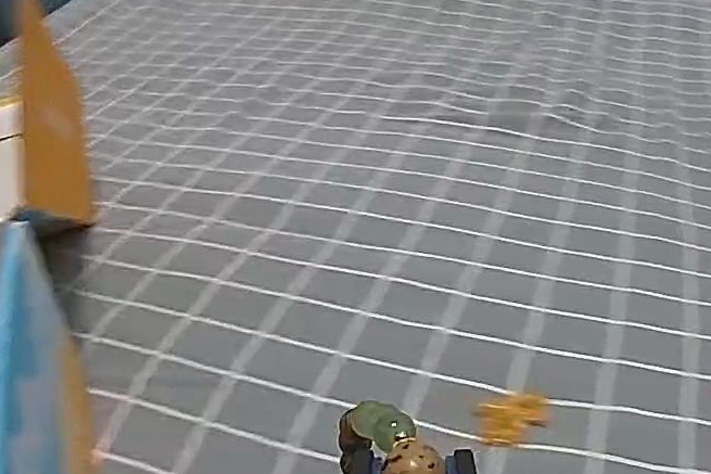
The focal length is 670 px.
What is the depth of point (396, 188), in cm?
53.0
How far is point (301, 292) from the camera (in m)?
0.421
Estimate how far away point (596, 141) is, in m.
0.615
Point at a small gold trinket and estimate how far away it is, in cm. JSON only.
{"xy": [511, 418], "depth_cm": 34.3}
